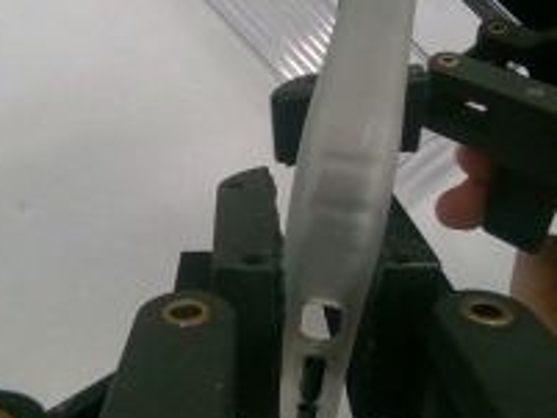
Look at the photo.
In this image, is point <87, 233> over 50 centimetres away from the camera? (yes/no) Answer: no
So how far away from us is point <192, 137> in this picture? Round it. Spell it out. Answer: twenty-nine centimetres
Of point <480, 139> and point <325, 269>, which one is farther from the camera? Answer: point <480, 139>
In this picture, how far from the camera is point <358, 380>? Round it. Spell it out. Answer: nine centimetres
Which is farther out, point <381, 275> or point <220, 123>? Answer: point <220, 123>
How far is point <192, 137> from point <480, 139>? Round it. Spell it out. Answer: sixteen centimetres
